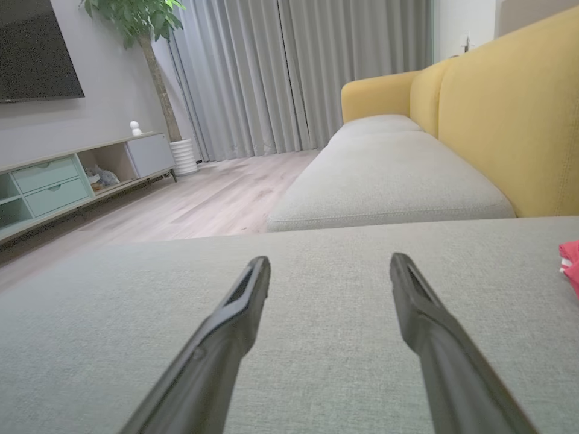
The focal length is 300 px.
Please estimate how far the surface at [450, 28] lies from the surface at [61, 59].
They're about 294.8 centimeters apart.
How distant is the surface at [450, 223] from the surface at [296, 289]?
Roughly 26.2 centimeters.
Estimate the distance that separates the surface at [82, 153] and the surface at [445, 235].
~290.2 centimeters
